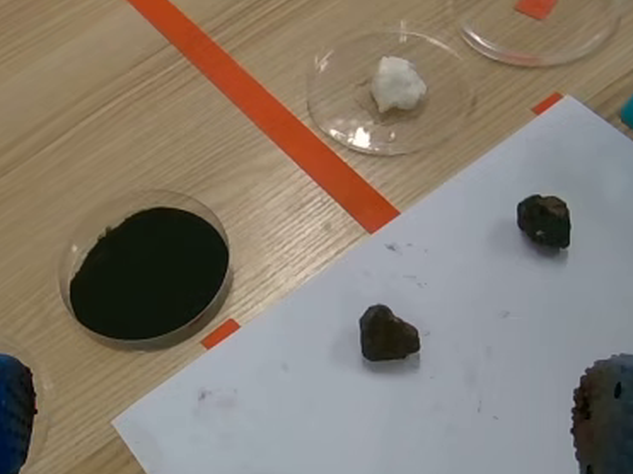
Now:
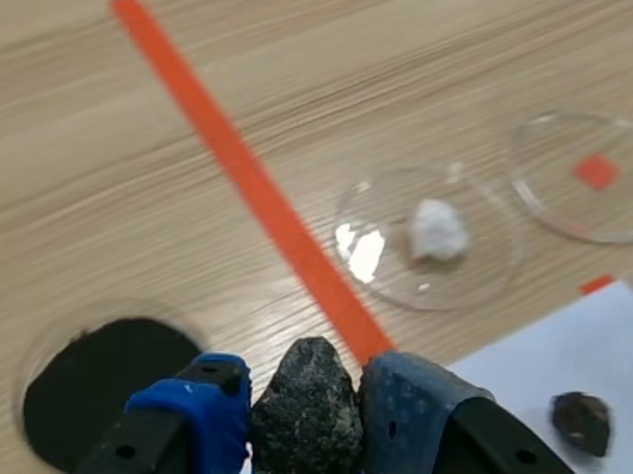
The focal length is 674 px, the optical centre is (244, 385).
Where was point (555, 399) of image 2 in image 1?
[519, 206]
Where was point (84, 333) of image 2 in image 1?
[108, 230]
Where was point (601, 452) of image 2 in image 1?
[565, 243]
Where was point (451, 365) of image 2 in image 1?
[427, 196]
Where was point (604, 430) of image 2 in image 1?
[563, 224]
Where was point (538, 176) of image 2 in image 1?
[483, 18]
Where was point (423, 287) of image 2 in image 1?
[393, 135]
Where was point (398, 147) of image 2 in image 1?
[353, 18]
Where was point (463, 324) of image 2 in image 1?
[432, 160]
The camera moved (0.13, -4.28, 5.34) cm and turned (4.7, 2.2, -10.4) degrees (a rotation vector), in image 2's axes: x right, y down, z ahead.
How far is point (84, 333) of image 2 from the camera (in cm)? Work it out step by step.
Match in image 1: (108, 230)
Lens distortion: small
Corrected for the turn = (108, 230) rotated by (-4.7, -2.2, 10.4) degrees = (109, 262)
Shift in y = 262 - 333 = -71 px
Pixels from centre = 262 - 385 = -123 px
Depth = (focal length * move down - pixels from centre * move ahead) / shift = (674 * (-4.28) - (-123) * 5.34) / (-71) = (-2884.72 - (-656.82)) / (-71) = -2227.9 / (-71) = 31.4 cm
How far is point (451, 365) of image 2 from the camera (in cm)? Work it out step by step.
Match in image 1: (427, 196)
Lens distortion: small
Corrected for the turn = (427, 196) rotated by (-4.7, -2.2, 10.4) degrees = (422, 288)
Shift in y = 288 - 365 = -77 px
Pixels from centre = 288 - 385 = -97 px
Depth = (focal length * move down - pixels from centre * move ahead) / shift = (674 * (-4.28) - (-97) * 5.34) / (-77) = (-2884.72 - (-517.98)) / (-77) = -2366.74 / (-77) = 30.7 cm
